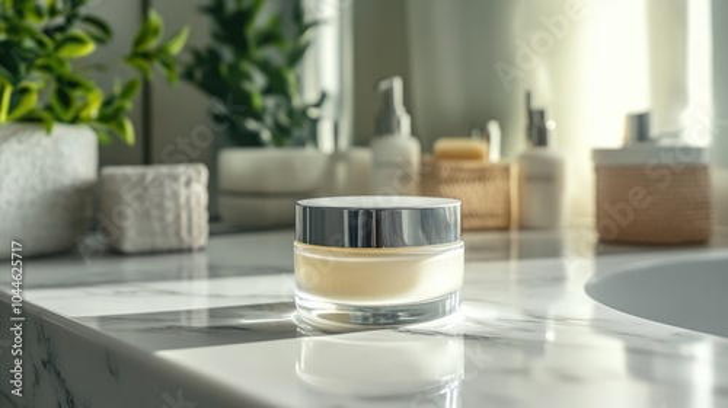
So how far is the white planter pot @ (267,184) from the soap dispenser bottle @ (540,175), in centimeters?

Straight line: 31.5 centimeters.

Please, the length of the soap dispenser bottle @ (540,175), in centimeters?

It's about 14.8 centimeters long.

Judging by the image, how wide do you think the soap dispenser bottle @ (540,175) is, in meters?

It measures about 0.050 meters.

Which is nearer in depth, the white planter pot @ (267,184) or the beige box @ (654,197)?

Pretty sure it's the beige box.

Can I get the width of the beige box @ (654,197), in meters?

Something like 0.112 meters.

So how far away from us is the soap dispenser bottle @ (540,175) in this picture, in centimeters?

133.6 centimeters or so.

